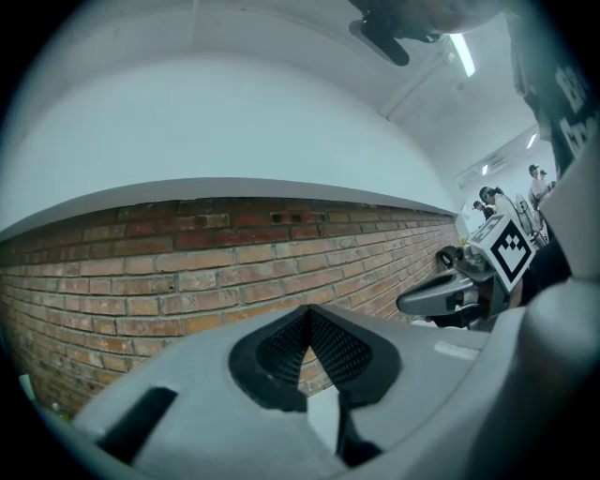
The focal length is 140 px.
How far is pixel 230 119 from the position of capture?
367 mm

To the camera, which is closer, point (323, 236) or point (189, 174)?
point (189, 174)

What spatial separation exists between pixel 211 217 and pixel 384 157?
0.979 metres

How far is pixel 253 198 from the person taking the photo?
47.2cm

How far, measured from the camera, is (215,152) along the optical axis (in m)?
0.313

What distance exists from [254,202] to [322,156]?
0.987 ft

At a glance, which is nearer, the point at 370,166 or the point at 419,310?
the point at 419,310

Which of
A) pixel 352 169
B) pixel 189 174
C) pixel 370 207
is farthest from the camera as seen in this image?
pixel 370 207

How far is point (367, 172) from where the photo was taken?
0.581 meters

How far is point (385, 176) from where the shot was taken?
0.651 meters

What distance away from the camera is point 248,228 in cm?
43.6

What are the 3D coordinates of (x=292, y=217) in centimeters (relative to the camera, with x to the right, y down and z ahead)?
(-4.3, -7.5, 51.3)

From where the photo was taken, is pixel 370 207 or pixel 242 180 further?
pixel 370 207

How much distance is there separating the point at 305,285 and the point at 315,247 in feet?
0.471

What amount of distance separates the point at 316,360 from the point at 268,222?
49.2 cm

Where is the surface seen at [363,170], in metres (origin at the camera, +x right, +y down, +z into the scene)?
(0.264, -0.299, 0.568)

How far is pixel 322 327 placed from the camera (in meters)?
0.089

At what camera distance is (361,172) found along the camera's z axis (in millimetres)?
556

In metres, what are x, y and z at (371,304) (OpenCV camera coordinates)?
(0.288, 0.284, 0.534)

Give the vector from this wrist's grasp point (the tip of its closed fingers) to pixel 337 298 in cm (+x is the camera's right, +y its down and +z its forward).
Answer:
(11.2, 16.9, 37.2)

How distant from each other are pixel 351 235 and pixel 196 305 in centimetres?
61.1

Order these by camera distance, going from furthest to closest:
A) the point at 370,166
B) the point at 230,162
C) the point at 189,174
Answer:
the point at 370,166 > the point at 230,162 > the point at 189,174

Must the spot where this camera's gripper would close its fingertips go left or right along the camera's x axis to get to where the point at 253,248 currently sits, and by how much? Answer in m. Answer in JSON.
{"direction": "left", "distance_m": 0.164}

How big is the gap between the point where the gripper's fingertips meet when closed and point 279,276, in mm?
337

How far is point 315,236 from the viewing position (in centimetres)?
52.9

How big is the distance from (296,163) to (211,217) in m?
0.318

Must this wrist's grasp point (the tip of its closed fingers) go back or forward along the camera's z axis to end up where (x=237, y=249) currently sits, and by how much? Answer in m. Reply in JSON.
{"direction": "forward", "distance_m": 0.293}
